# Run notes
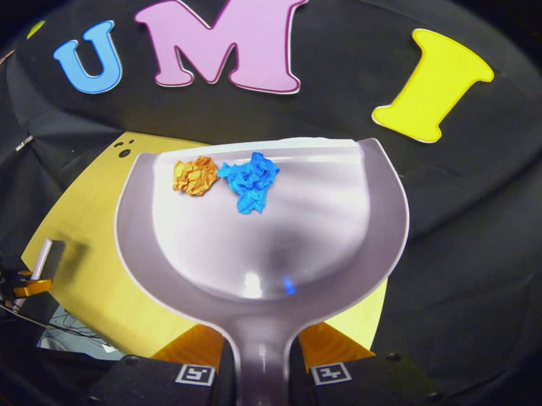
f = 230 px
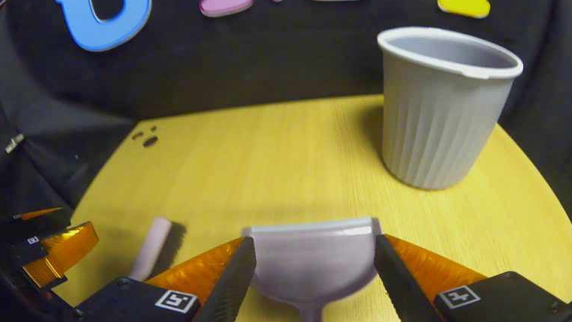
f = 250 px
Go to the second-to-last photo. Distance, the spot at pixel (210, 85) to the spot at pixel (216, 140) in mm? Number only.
234
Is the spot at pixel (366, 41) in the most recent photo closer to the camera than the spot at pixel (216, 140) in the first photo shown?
Yes
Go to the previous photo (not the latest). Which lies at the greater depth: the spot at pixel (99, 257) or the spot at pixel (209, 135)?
spot at pixel (209, 135)
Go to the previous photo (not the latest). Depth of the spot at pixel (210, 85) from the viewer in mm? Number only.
403
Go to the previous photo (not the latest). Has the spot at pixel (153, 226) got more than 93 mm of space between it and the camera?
Yes
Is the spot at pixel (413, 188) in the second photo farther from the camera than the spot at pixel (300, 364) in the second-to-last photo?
Yes
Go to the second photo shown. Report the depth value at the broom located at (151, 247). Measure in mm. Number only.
337
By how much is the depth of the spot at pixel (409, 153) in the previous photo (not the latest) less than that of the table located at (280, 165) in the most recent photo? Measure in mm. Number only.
128
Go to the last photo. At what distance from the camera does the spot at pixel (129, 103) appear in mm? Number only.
600
